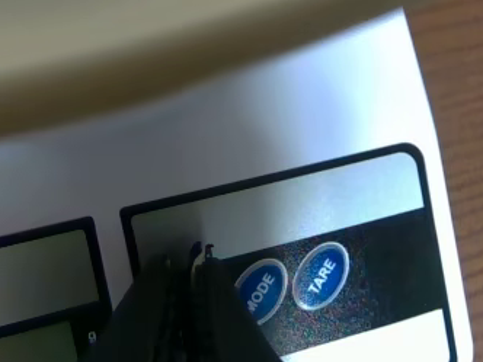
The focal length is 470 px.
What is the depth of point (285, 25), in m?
0.103
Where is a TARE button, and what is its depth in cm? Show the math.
Pixel: (320, 274)
Edges: (304, 310), (337, 243)
Apparent size = √((337 - 304)² + (310 - 243)²) = 75 px
Real size ≈ 1.6 cm
Distance from the camera = focal length × real size / apparent size = 470 × 1.6 / 75 = 10.0 cm
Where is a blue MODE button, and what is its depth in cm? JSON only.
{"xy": [255, 288], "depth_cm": 10.0}
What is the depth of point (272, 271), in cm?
10.0
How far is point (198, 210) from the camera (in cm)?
9.8
